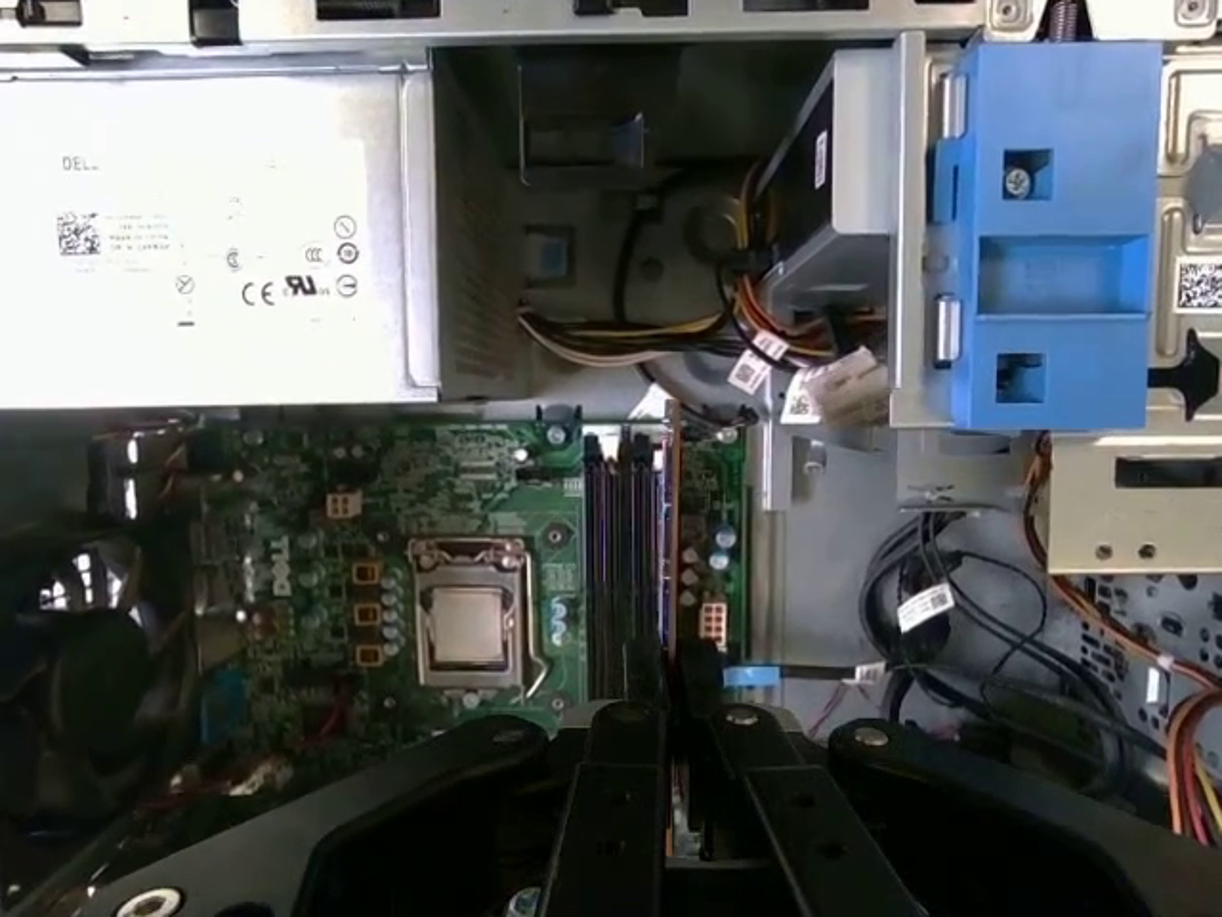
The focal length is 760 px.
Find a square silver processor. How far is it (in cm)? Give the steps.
Pixel: (468, 581)
Edges: (469, 537), (469, 688)
Size in pixels = 688 - 537 = 151 px
Physical size: about 6.7 cm
Distance = focal length * physical size / size in pixels = 760 * 6.7 / 151 = 33.7 cm
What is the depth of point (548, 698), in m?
0.334
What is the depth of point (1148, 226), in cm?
15.9
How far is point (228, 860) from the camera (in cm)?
7.9
